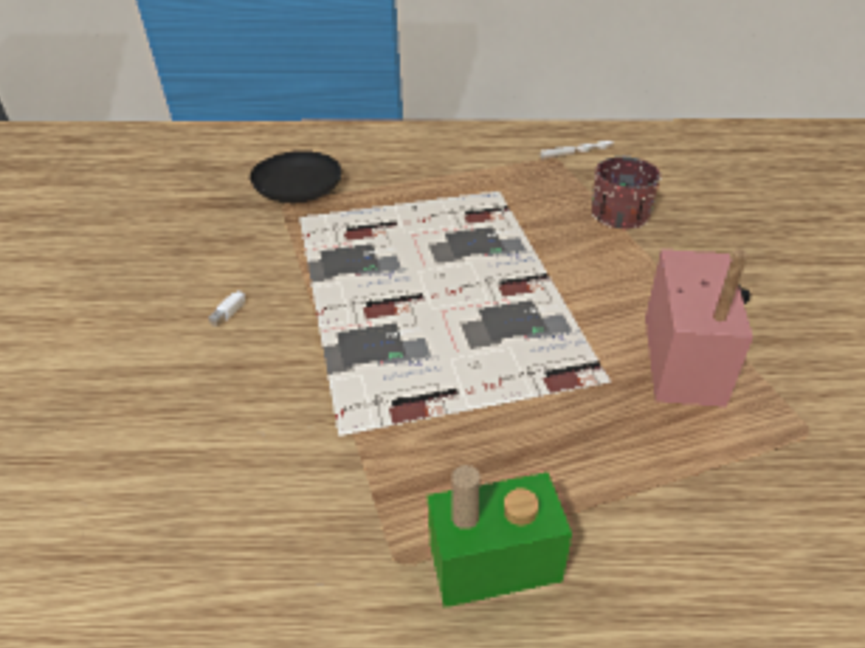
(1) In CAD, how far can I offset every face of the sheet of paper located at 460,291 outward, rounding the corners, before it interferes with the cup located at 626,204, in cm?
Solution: 8
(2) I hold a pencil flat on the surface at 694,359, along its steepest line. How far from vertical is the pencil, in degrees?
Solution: 0
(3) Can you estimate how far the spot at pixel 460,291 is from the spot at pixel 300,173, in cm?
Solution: 27
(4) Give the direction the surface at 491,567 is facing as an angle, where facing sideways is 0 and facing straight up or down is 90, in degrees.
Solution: 0
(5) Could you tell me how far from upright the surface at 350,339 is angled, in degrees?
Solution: 90
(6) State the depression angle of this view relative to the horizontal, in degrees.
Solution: 40
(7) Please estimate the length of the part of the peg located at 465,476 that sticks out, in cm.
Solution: 4
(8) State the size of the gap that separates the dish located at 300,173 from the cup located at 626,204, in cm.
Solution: 26
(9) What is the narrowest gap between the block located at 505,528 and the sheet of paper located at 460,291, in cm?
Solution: 10
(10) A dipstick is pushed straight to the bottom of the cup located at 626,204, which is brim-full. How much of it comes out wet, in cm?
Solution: 4
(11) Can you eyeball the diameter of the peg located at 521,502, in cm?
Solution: 2
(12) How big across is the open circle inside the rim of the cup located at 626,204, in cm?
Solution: 6
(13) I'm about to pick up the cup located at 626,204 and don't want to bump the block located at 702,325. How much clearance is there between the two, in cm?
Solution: 14
